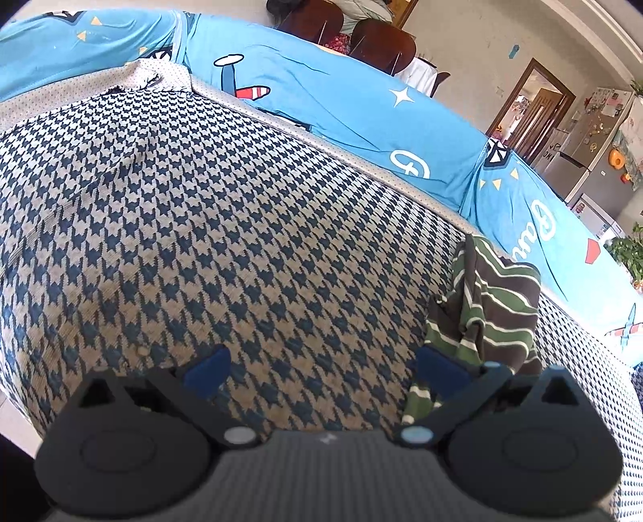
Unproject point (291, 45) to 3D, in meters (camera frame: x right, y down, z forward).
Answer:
(-0.069, -0.445, 0.445)

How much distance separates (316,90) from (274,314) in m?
0.448

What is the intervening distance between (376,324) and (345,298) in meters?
0.036

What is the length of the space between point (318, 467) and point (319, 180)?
39.0cm

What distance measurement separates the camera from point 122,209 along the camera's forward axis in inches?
8.79

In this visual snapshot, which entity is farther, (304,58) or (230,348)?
(304,58)

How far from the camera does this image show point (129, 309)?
0.173 m

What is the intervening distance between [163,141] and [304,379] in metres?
0.337

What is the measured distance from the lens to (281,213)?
12.59 inches

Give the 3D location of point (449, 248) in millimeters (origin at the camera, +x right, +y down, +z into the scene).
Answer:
(183, -44, 423)

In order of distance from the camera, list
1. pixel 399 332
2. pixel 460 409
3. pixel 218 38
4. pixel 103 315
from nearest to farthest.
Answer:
pixel 460 409 < pixel 103 315 < pixel 399 332 < pixel 218 38

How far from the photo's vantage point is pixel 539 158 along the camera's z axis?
243.9 cm

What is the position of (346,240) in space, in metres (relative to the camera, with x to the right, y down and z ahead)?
(0.021, -0.041, 0.334)

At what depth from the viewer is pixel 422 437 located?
0.059 metres

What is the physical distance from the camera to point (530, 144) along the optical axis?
10.749ft

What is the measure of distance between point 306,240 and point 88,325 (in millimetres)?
220

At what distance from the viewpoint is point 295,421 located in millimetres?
174

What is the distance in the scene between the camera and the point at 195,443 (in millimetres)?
53

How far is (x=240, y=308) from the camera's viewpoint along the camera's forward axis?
8.53 inches

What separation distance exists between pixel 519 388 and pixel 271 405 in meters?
0.146

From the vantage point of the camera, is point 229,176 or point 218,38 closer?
point 229,176

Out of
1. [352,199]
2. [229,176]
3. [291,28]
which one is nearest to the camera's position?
[229,176]

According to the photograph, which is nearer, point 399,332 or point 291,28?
point 399,332
